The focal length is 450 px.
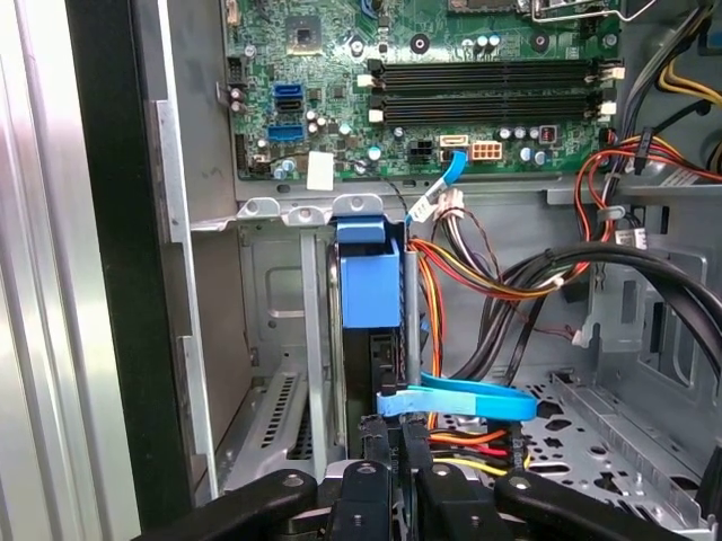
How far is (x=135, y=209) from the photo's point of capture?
13.7 cm

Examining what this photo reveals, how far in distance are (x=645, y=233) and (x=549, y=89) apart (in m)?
0.11

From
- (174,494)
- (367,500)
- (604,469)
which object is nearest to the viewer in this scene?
(367,500)

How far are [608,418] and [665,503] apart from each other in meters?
0.08

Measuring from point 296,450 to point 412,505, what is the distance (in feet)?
0.39

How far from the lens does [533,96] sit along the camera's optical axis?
0.28m

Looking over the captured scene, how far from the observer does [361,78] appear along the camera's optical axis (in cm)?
26.4

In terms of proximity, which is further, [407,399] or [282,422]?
[282,422]

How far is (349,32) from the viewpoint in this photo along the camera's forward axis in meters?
0.27

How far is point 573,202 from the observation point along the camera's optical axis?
0.29 meters

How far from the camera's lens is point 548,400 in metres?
0.30

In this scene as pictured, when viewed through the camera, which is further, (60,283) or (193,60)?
(60,283)

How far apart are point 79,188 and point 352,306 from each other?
0.25 meters

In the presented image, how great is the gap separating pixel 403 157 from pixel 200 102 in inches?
4.90

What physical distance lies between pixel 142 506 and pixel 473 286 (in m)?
0.19

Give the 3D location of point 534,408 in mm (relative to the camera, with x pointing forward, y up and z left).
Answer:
(167, -50, -65)

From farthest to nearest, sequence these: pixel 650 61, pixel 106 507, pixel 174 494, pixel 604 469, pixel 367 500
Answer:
pixel 106 507
pixel 650 61
pixel 604 469
pixel 174 494
pixel 367 500

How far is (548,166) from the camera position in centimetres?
29.0

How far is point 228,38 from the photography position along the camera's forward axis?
0.27 m

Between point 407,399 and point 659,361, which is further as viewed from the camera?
point 659,361

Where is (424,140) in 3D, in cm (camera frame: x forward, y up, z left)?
(28.2, 8.6, -4.0)

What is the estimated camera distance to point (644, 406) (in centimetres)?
26.6

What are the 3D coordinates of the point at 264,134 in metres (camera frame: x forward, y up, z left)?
(0.282, 0.090, 0.061)
